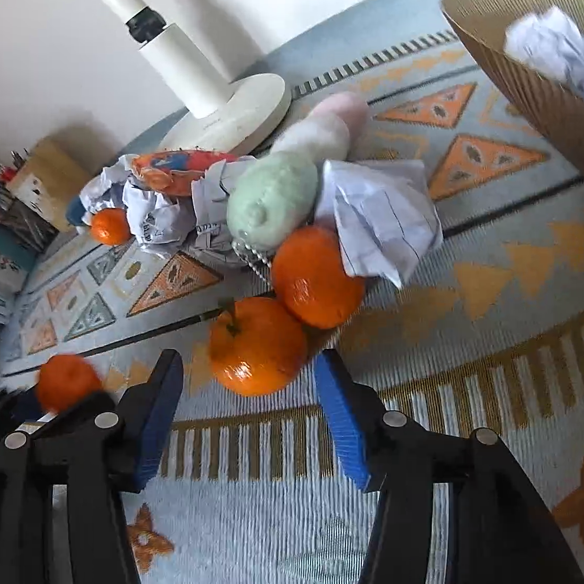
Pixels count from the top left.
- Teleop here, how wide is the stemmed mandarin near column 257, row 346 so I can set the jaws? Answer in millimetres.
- Roughly 39 mm.
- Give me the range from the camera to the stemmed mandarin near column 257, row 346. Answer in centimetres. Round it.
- Roughly 11 cm from the viewpoint.
